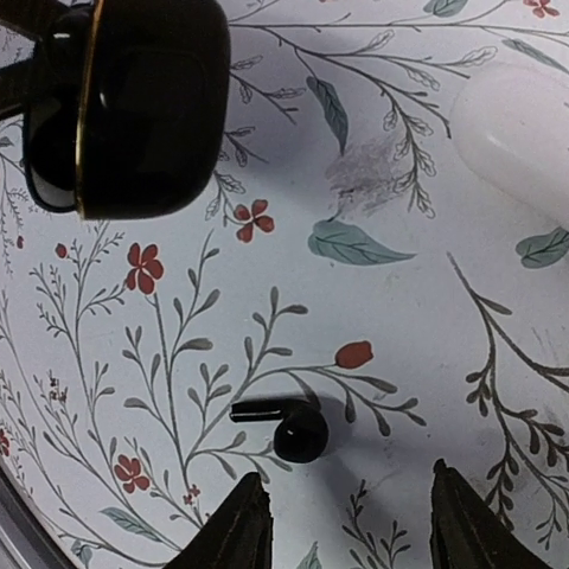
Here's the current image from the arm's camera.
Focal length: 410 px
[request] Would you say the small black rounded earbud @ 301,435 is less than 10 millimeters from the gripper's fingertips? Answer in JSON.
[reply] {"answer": false}
